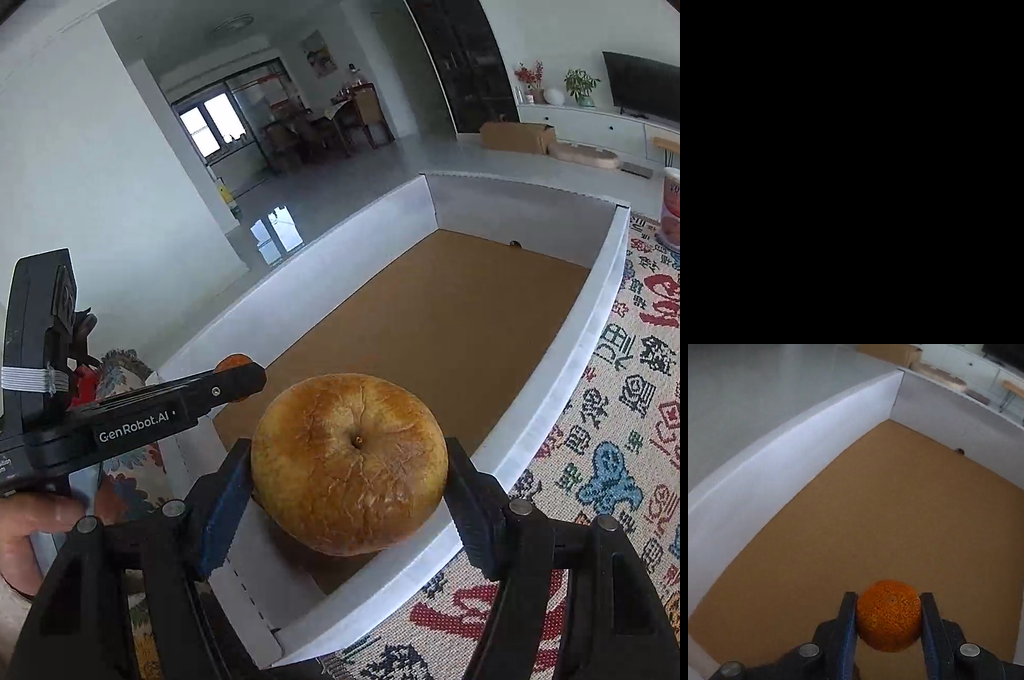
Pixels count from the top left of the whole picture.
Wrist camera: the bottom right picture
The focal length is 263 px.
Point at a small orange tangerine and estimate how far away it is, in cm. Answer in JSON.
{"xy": [888, 621], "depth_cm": 10.1}
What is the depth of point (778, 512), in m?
0.27
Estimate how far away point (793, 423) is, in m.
0.21
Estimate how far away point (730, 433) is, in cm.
115.2
